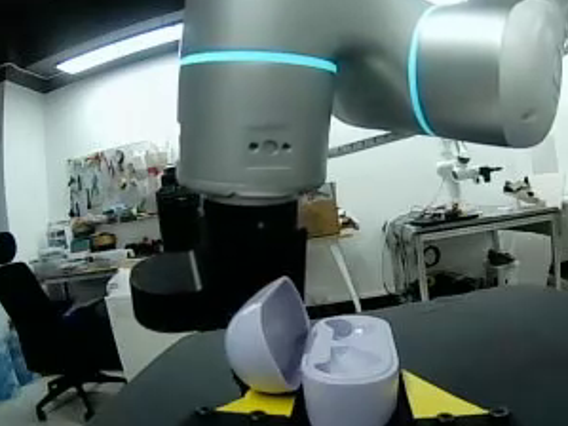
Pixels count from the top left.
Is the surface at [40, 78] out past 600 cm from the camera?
no
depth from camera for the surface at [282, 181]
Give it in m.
0.219 m
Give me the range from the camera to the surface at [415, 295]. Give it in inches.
95.4 in
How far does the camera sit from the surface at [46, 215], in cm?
342.1 cm
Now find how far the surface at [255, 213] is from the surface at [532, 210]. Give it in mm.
2345 mm
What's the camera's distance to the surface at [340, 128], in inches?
120.2 in
